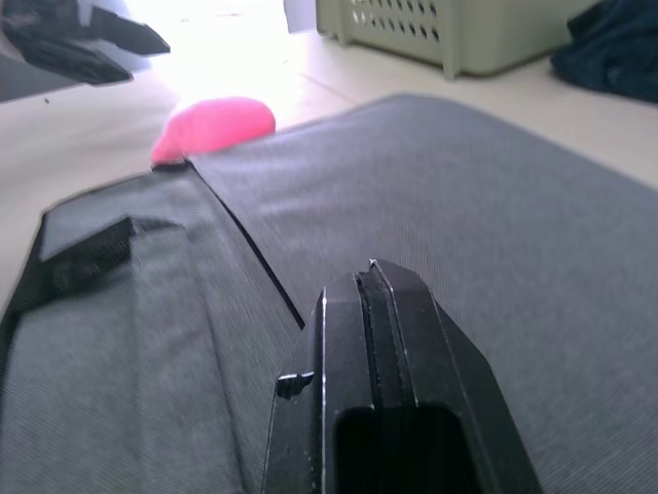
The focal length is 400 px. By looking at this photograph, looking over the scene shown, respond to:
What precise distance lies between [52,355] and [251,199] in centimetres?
9.8

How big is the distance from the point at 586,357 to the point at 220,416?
9.7 cm

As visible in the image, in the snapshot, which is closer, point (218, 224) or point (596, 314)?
point (596, 314)

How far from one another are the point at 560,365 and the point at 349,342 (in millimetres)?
73

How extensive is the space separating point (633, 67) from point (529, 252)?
310 millimetres

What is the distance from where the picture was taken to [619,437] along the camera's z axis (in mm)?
89

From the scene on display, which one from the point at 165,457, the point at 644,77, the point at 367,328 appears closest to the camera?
the point at 367,328

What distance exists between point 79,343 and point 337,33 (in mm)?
546

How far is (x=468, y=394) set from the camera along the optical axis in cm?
5.7

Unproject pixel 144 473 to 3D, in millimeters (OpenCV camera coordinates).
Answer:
(-42, 53, 91)

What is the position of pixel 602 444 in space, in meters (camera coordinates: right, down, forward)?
(0.061, 0.045, 0.088)

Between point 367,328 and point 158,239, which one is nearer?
point 367,328

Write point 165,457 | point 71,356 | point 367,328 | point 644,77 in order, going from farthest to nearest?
point 644,77, point 71,356, point 165,457, point 367,328

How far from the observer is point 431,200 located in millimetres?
173

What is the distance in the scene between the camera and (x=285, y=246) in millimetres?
154

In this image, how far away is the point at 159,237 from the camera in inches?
6.59

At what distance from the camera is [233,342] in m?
0.119

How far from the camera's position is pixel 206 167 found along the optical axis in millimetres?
235

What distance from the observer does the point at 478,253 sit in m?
0.144

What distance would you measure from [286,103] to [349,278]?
0.376 meters

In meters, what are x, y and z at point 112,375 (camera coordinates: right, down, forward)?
(-0.067, 0.040, 0.123)

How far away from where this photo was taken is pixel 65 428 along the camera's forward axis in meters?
0.111
